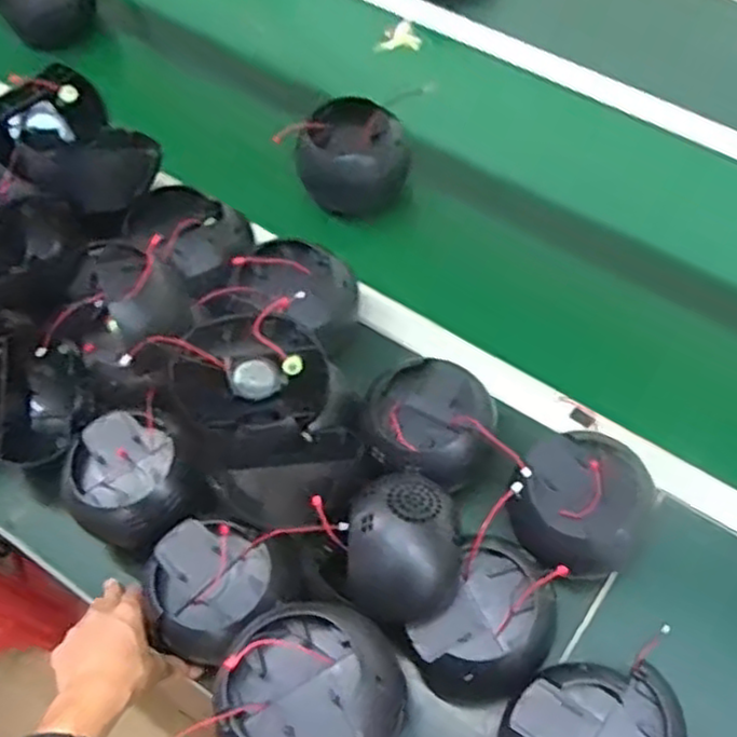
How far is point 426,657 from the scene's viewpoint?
588 millimetres

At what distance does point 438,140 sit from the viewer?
1.141m

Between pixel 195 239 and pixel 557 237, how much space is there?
2.109 feet

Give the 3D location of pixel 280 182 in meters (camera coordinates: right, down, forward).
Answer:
(-0.146, -0.311, 1.354)

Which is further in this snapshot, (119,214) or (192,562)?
(119,214)

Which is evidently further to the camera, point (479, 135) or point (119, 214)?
point (479, 135)

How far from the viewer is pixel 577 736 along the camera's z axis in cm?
54.1

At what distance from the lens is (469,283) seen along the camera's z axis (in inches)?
51.18

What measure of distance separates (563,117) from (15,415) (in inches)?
33.48

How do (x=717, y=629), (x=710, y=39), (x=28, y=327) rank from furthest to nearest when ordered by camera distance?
(x=710, y=39) → (x=28, y=327) → (x=717, y=629)

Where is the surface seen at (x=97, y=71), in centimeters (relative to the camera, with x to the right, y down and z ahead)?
(-37.7, -41.4, 116.9)

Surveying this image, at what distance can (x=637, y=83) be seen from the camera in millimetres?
1183

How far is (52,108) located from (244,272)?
0.299 metres

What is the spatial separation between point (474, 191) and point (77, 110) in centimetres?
56.7

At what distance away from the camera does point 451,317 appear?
133.9 centimetres

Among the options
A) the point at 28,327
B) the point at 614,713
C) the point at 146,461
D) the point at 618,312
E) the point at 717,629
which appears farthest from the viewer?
the point at 618,312

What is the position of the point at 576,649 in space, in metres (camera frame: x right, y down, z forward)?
(0.189, 0.255, 0.649)

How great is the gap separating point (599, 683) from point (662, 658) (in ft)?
0.356

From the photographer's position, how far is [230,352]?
688 mm

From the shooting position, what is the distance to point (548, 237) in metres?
1.248

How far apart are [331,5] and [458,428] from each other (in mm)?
949

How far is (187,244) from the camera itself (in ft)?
2.744
